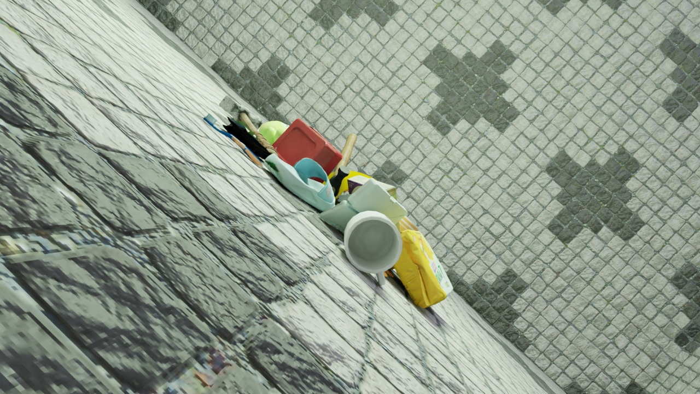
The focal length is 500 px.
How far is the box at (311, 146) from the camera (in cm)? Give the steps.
Opposite edges: (284, 131), (330, 173)
Physical size across the line of sight ≈ 15.0 cm
Size in the image = √((330 - 284)² + (173 - 131)²) = 62 px
Distance from the camera = focal length × physical size / size in the image = 500 × 15.0 / 62 = 121.0 cm
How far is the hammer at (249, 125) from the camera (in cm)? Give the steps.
Opposite edges: (222, 99), (278, 154)
Physical size across the line of sight ≈ 19.3 cm
Size in the image = √((278 - 222)² + (154 - 99)²) = 78 px
Distance from the camera = focal length × physical size / size in the image = 500 × 19.3 / 78 = 123.7 cm
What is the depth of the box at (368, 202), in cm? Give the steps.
Opposite edges: (335, 228), (387, 191)
Physical size across the line of sight ≈ 13.2 cm
Size in the image = √((387 - 335)² + (228 - 191)²) = 64 px
Distance from the camera = focal length × physical size / size in the image = 500 × 13.2 / 64 = 103.1 cm
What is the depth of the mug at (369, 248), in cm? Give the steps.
Opposite edges: (347, 224), (398, 260)
Physical size across the line of sight ≈ 10.4 cm
Size in the image = √((398 - 347)² + (260 - 224)²) = 62 px
Distance from the camera = focal length × physical size / size in the image = 500 × 10.4 / 62 = 83.9 cm
